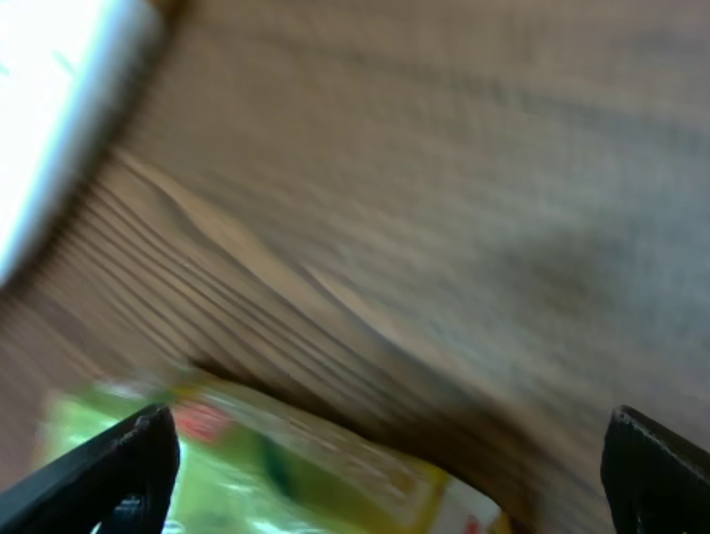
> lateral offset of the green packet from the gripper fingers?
Left by 1.1 inches
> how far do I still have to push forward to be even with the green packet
1.0 inches
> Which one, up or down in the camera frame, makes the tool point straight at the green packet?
Down
